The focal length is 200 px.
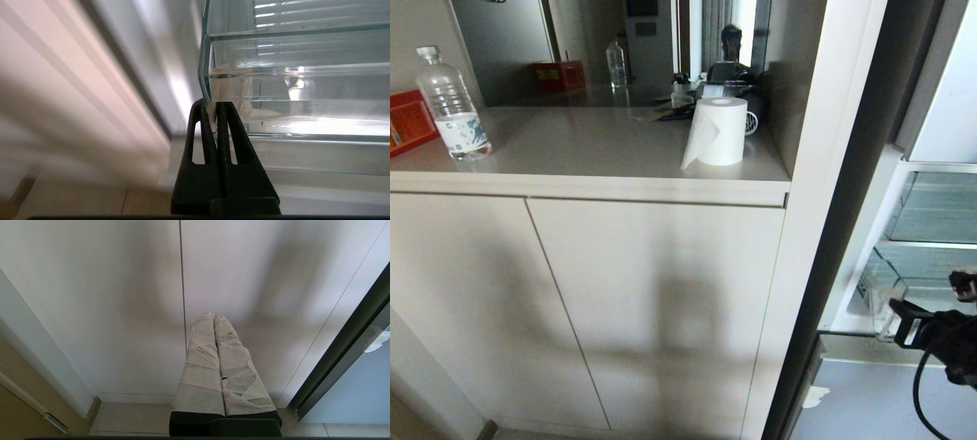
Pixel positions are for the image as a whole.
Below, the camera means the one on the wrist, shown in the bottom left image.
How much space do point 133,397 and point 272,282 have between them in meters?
0.86

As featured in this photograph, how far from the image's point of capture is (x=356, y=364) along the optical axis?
0.68 meters

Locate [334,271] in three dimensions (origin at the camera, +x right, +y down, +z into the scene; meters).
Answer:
(0.366, -0.155, 0.526)

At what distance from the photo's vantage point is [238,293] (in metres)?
0.58

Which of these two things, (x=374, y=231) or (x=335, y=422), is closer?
(x=374, y=231)

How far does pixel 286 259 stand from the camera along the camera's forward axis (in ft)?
1.66

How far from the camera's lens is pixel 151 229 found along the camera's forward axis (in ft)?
1.51

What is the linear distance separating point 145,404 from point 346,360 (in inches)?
36.94

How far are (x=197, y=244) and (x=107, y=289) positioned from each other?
11.10 inches

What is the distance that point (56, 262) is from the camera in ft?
1.68

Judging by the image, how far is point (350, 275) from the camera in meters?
0.54

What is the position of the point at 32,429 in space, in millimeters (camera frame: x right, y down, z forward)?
(-513, 314, 640)

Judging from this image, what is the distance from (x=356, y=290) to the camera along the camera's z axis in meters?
0.57

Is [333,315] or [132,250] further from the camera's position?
[333,315]

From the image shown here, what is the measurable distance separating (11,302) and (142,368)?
1.535 ft

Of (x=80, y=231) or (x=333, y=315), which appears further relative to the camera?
(x=333, y=315)

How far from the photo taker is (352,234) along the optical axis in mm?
461
